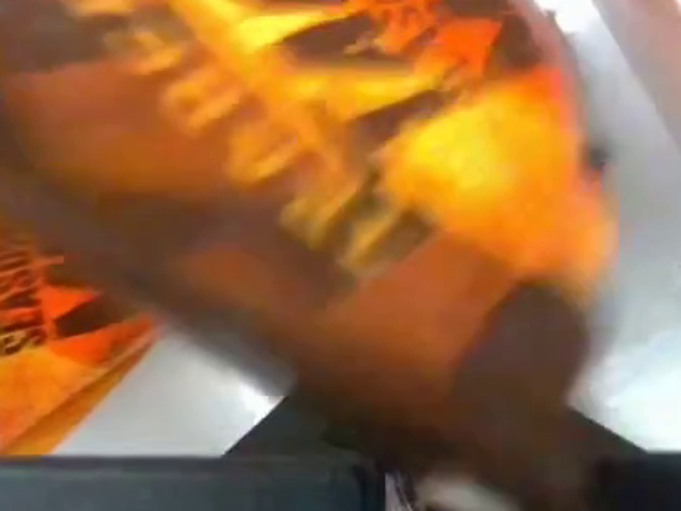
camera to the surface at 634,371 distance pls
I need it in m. about 0.127 metres
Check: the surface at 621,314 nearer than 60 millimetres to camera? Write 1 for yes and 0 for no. 0
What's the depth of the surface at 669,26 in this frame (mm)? about 109 millimetres
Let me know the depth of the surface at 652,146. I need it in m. about 0.116 metres
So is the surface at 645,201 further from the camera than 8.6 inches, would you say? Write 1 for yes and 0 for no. 0
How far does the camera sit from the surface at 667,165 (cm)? about 11.6 centimetres
